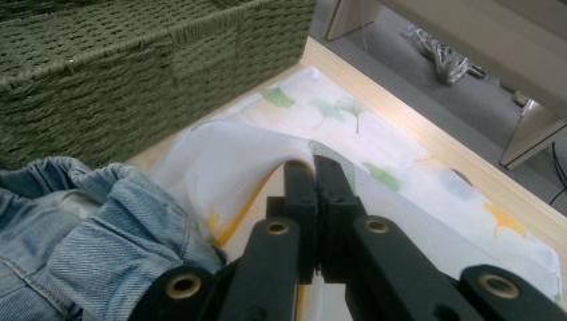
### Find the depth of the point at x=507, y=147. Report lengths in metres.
1.577 m

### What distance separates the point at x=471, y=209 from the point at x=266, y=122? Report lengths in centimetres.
27.7 cm

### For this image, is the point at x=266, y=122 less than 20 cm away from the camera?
no

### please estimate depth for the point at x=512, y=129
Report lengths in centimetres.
170.8 cm

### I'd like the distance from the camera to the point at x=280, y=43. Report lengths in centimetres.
38.1 cm

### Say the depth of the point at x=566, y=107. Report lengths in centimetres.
121.4 cm

